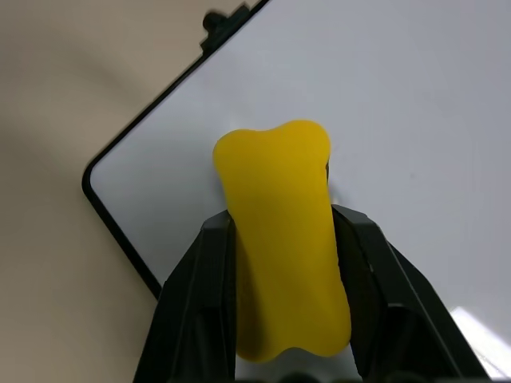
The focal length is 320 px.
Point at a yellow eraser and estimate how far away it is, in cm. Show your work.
Pixel: (281, 230)
Edges: (269, 129), (294, 347)
Size in the image = sqrt((294 - 269)**2 + (347 - 129)**2) = 219 px
Physical size ~ 6.1 cm
Distance from the camera = focal length * physical size / size in the image = 320 * 6.1 / 219 = 8.9 cm
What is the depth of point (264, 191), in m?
0.089
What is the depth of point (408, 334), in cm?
6.2
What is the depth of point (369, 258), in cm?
6.8
